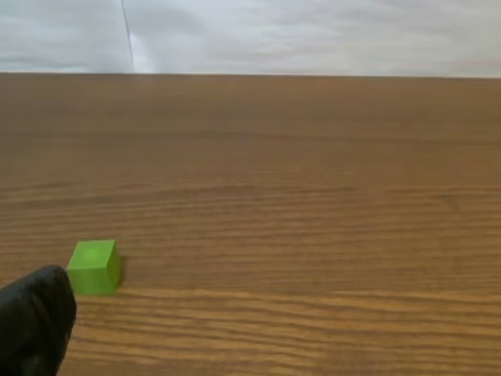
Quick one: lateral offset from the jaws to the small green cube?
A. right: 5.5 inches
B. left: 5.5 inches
B
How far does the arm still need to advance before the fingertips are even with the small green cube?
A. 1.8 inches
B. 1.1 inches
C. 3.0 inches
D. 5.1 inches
D
